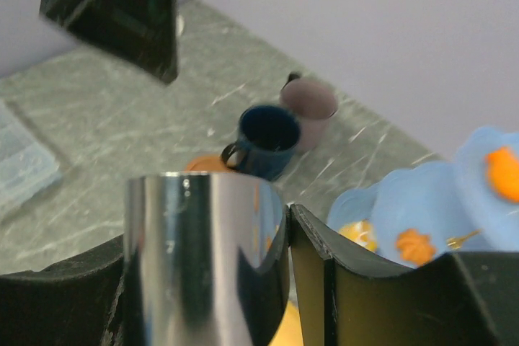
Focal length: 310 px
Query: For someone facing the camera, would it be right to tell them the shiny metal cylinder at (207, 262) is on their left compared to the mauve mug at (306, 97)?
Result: no
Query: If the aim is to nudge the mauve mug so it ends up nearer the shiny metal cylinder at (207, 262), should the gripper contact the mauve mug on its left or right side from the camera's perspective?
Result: right
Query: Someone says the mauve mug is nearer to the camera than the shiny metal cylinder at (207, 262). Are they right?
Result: no
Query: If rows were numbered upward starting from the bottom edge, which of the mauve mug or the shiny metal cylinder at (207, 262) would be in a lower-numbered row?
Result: the shiny metal cylinder
